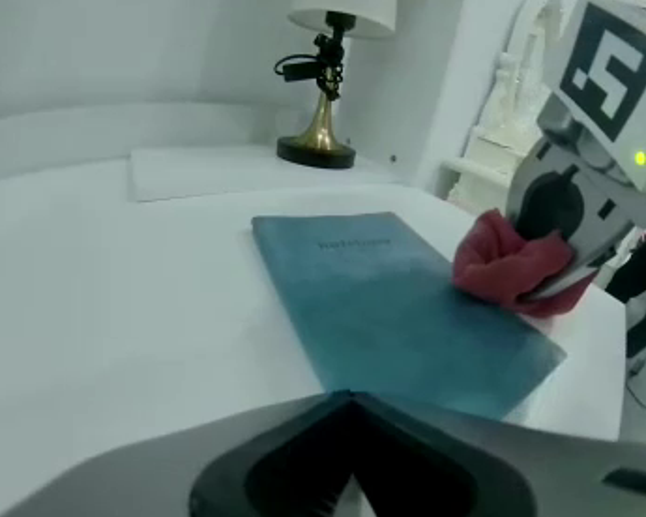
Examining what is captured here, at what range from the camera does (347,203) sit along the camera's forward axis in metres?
0.341

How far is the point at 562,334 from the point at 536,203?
0.109 meters

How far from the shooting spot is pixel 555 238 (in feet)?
0.493

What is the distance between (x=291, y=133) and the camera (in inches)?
20.51

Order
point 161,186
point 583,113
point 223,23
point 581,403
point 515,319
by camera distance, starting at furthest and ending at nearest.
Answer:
1. point 223,23
2. point 161,186
3. point 515,319
4. point 581,403
5. point 583,113

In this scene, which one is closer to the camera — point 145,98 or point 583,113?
point 583,113

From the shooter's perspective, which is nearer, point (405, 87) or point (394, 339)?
point (394, 339)

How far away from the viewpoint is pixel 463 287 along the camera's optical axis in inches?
7.23

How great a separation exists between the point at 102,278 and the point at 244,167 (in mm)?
243

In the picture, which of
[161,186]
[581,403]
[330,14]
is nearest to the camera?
[581,403]

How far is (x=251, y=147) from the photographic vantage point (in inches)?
18.30

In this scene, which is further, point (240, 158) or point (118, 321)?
point (240, 158)

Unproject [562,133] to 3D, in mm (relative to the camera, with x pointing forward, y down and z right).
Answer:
(121, -72, 136)

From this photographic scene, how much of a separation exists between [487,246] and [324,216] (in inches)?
5.86

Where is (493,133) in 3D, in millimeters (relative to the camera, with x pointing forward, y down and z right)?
(872, -458, 618)

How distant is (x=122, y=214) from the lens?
23.6 centimetres

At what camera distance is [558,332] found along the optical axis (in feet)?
0.595

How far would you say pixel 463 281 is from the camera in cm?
18.2

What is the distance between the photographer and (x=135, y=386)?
11.2 cm

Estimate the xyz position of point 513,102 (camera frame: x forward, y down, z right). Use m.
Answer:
(0.832, -0.587, 0.704)

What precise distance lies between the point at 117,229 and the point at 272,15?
1.487 feet

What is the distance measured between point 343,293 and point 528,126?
1.224 metres

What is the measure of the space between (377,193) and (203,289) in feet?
0.955
